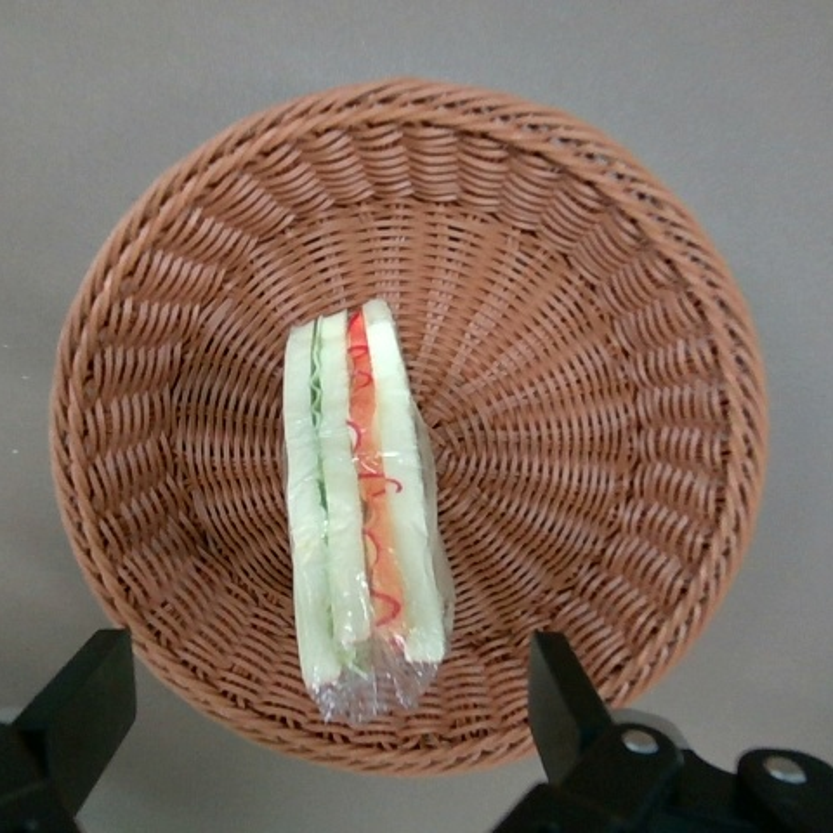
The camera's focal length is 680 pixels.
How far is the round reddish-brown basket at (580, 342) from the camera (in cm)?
27.8
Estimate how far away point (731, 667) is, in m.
0.351
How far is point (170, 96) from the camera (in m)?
0.300
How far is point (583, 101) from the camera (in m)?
0.295
